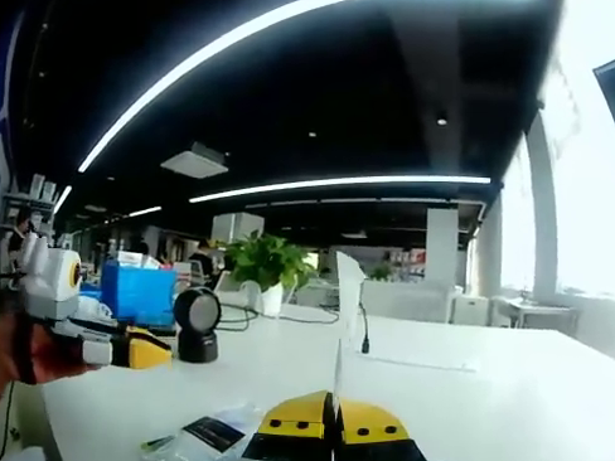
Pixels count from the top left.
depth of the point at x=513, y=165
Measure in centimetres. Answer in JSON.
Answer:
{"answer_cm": 279.9}
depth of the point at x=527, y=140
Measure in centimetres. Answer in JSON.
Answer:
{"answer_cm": 204.9}
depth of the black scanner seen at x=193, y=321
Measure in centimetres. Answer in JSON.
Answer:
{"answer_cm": 42.9}
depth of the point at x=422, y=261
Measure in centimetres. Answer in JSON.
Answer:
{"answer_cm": 479.4}
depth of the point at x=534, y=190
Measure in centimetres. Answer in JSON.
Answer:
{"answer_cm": 195.6}
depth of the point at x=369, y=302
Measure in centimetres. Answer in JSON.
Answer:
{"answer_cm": 123.7}
